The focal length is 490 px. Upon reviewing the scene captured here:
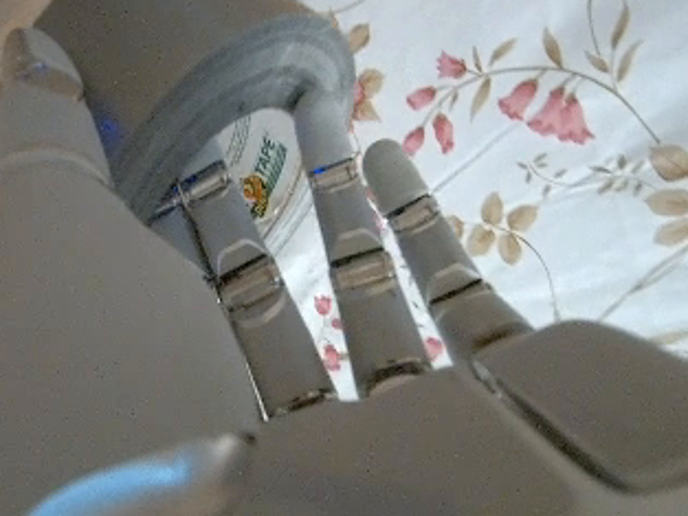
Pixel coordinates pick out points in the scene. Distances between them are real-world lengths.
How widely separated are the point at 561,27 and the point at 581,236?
0.129 meters

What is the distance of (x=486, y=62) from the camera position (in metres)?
0.385

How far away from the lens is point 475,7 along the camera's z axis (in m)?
0.378

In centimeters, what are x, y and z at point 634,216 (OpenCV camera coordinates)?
(18.0, -2.4, 39.6)

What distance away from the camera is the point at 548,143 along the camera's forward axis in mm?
394

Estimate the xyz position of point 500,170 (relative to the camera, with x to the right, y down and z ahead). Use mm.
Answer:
(104, -57, 404)

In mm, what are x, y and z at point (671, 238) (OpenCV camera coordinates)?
(200, -10, 396)

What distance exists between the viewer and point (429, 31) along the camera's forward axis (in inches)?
15.22

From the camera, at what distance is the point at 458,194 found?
0.415 metres

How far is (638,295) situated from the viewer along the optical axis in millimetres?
410

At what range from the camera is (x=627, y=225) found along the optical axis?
0.399 m

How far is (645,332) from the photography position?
0.415 m

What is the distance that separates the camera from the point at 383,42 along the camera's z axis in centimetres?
39.4
